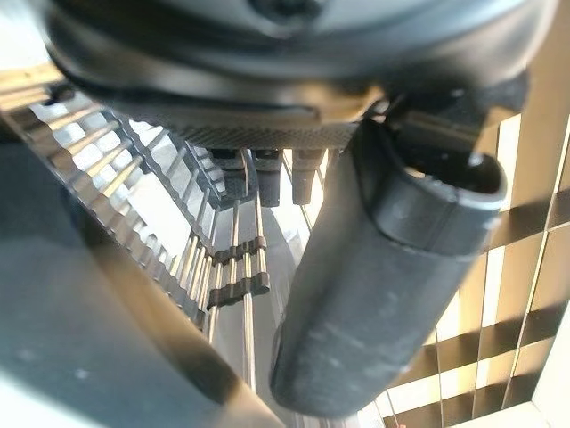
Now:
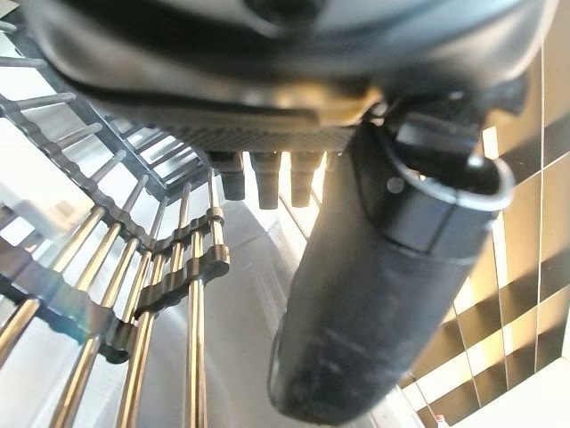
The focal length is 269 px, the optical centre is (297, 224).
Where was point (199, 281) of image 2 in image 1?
[249, 294]
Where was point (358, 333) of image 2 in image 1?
on the gripper
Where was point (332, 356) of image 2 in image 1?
on the gripper
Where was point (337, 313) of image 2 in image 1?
on the gripper
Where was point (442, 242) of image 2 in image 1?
on the gripper
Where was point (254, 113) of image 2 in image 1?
on the gripper
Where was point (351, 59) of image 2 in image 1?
on the gripper
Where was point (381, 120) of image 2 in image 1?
on the gripper
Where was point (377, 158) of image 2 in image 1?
on the gripper
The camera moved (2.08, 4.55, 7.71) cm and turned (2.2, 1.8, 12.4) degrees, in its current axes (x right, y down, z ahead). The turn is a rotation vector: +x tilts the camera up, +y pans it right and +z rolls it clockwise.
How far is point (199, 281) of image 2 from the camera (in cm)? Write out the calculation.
Match in image 1: (249, 294)
Lens distortion: small
Corrected for the turn = (249, 294) rotated by (-2.2, -1.8, -12.4) degrees = (257, 315)
Disparity in x = 257 − 199 = 58 px
Pixels from centre = 257 − 297 = -40 px
Depth = (focal length × move right − pixels from centre × move ahead) ÷ disparity = (269 × 2.08 − (-40) × 7.71) ÷ 58 = (559.52 − (-308.4)) ÷ 58 = 867.92 ÷ 58 = 15.0 cm
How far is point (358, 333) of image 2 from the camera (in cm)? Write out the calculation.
Match in image 1: it moves with the camera, so can't triangulate
Depth ≈ 6.1 cm
